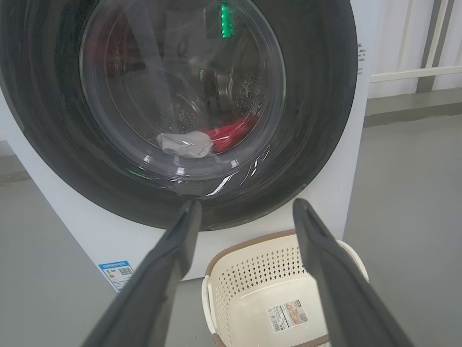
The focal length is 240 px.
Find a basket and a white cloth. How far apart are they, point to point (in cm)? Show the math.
Basket: pixel (258, 286), depth ~ 60.7 cm
White cloth: pixel (189, 145), depth ~ 51.0 cm
Offset in the image plane ~ 37.8 cm
Depth offset = 60.7 - 51.0 = 9.7 cm
Distance = sqrt(offset in the image plane**2 + depth offset**2) = sqrt(37.8**2 + 9.7**2) = 39.0 cm
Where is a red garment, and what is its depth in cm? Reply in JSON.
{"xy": [230, 134], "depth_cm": 49.7}
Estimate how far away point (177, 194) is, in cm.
43.9
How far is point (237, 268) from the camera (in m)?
0.569
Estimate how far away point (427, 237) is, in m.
0.685
